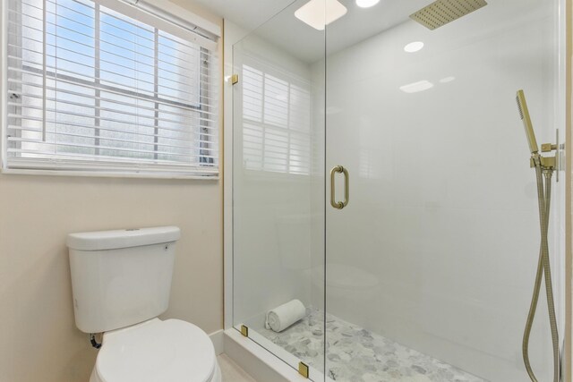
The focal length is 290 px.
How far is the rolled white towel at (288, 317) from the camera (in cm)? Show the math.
Edges: (265, 326), (304, 306)
Real span ~ 27.0 cm
Apparent span = sqrt((304 - 265)**2 + (326 - 306)**2) = 44 px
Depth = focal length * real span / apparent span = 290 * 27.0 / 44 = 178.0 cm
